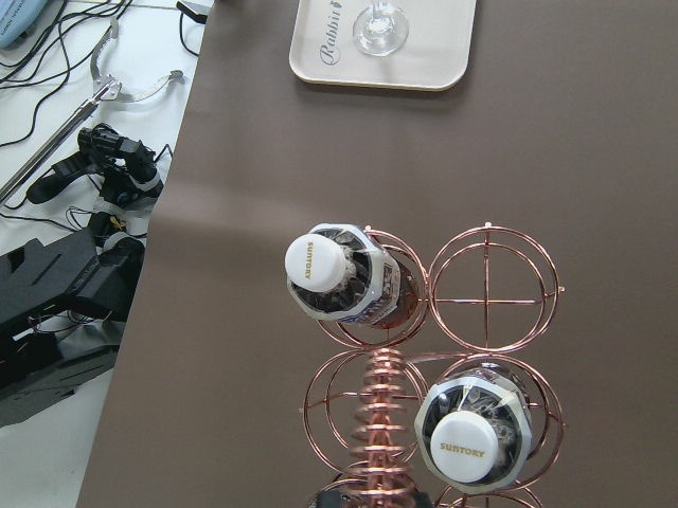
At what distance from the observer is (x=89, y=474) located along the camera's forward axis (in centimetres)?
60.3

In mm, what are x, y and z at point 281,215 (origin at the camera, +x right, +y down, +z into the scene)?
(-71, -51, 605)

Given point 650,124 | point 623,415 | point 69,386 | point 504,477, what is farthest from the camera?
point 69,386

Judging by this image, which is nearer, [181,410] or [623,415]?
[623,415]

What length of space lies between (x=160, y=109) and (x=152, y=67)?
7.8 cm

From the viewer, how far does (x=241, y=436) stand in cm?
57.4

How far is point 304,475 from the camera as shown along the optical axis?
0.553 metres

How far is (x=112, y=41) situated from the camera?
81.8 cm

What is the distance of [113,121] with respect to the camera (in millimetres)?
790

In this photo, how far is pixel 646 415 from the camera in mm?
497

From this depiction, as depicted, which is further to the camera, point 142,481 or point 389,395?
point 142,481

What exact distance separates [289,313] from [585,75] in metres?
0.436

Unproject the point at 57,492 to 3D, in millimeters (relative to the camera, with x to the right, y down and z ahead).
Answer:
(-411, 345, 715)

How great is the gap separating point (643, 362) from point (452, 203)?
257 mm

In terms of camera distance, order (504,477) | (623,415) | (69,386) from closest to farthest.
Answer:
1. (504,477)
2. (623,415)
3. (69,386)

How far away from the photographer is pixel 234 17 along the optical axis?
0.658 metres

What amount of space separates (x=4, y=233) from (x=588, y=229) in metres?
0.861

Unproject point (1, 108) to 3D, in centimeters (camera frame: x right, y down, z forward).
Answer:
(-58.4, -25.7, 84.7)

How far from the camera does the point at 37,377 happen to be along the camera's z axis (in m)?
0.586

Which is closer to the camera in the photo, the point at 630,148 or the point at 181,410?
the point at 630,148

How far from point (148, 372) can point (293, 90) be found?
0.396 meters

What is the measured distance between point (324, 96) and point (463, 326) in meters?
0.326

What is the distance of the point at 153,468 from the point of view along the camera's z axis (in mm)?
589
